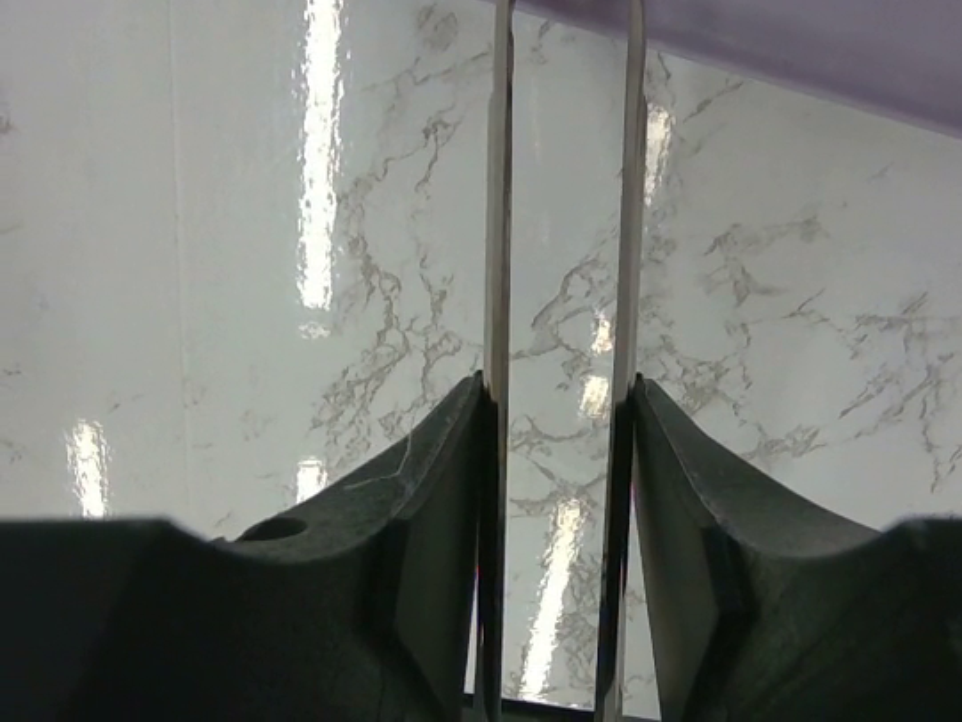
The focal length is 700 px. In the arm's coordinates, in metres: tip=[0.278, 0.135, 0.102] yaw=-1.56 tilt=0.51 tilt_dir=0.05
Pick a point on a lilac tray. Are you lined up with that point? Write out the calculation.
Lilac tray: at (950, 0)
Spot straight below the gripper: (565, 263)
Error right in the image ≈ 0.112 m
Error up in the image ≈ 0.083 m
Image right, in the arm's axes = (cos(yaw), sin(yaw)) = (cos(-1.56), sin(-1.56)) = (0.011, -1.000)
Image up, in the arm's axes = (-sin(yaw), cos(yaw)) = (1.000, 0.011)
Move = error right * image right + error up * image up = 0.112 * (0.011, -1.000) + 0.083 * (1.000, 0.011) = (0.084, -0.111) m
New position = tip + move = (0.278, 0.135) + (0.084, -0.111) = (0.362, 0.024) m
Length of the move = sqrt(0.084^2 + (-0.111)^2) = 0.139 m
Lined up (within 0.02 m)? 0.139 >= 0.02, so no
